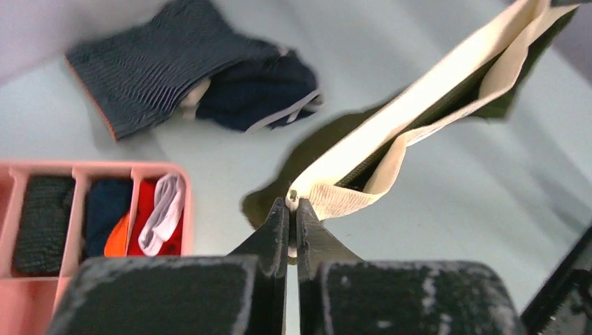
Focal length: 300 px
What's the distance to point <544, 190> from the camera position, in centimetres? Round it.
49 centimetres.
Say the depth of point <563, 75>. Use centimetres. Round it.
56 centimetres.
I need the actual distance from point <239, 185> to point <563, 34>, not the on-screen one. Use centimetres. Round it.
70 centimetres.
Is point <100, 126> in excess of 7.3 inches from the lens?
Yes.
